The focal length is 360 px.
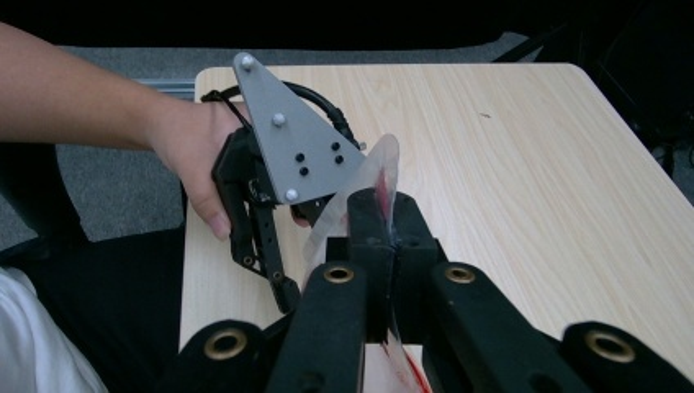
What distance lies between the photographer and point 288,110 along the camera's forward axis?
0.570ft

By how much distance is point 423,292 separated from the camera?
0.270 feet

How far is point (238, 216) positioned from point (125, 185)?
1.00 meters

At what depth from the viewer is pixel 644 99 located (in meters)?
1.28

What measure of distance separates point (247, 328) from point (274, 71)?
0.47 metres

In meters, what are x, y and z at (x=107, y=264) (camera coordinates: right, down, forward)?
(-0.259, 0.074, 0.382)

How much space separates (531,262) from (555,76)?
1.117ft

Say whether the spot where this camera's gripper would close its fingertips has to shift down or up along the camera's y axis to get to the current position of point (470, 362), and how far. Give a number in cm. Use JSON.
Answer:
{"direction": "down", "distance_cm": 2.0}

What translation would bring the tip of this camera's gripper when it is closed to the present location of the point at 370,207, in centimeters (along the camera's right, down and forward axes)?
(-0.1, -0.3, -0.3)

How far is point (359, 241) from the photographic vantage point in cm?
8.4

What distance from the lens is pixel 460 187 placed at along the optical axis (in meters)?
0.41

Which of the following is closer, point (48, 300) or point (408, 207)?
point (408, 207)

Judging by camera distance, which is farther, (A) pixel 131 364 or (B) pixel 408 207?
(A) pixel 131 364

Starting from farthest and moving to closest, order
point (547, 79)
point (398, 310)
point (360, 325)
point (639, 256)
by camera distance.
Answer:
point (547, 79) → point (639, 256) → point (398, 310) → point (360, 325)

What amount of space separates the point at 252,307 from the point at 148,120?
0.574 feet

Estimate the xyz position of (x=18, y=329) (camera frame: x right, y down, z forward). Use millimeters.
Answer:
(-260, 106, 281)

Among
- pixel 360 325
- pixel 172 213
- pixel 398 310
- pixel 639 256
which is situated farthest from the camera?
pixel 172 213

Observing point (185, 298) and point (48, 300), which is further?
point (48, 300)

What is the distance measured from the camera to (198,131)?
246 mm

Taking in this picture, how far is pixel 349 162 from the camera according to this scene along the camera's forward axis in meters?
0.19

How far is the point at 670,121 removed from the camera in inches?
50.30

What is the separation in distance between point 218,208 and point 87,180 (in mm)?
1049

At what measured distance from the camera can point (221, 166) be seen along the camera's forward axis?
0.21 meters

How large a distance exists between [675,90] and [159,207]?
5.640 feet

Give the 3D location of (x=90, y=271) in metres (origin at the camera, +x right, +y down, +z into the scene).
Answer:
(-0.271, 0.080, 0.375)

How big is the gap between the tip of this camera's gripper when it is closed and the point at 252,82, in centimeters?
9.2

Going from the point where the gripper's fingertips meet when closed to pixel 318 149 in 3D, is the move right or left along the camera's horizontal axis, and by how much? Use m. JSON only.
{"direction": "left", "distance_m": 0.023}
